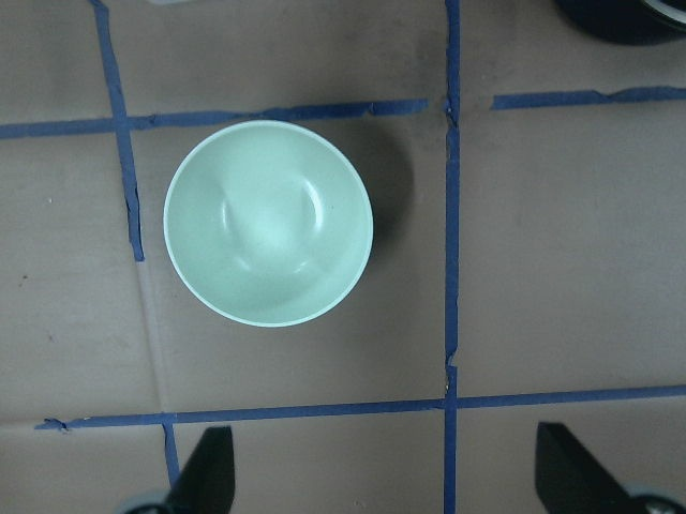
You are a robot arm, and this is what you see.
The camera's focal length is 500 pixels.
my fingertips and the small round pale mint-green bowl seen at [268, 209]: how far apart?
A. 23.6 cm
B. 37.5 cm
C. 94.6 cm
D. 59.6 cm
Answer:
A.
